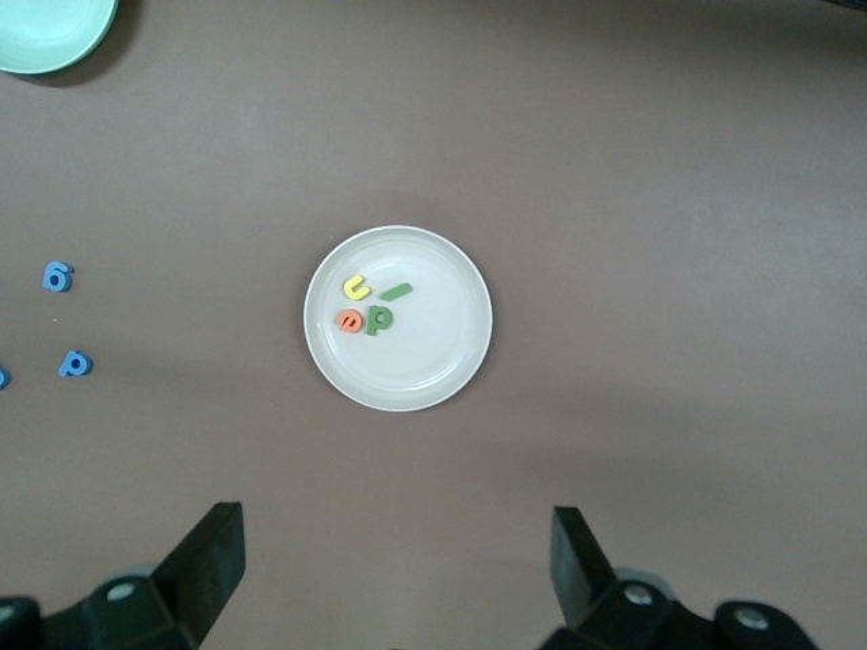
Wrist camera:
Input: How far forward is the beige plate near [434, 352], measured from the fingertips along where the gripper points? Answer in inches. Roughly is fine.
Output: 16
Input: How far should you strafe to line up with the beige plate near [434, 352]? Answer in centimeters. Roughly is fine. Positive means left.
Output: -1
